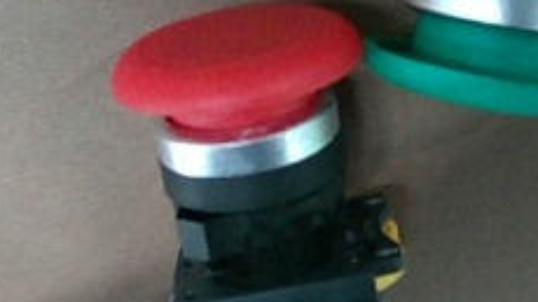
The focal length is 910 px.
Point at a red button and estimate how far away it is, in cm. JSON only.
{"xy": [239, 71], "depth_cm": 13.3}
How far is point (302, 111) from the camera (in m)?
0.139
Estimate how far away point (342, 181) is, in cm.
14.9
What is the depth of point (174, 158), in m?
0.137
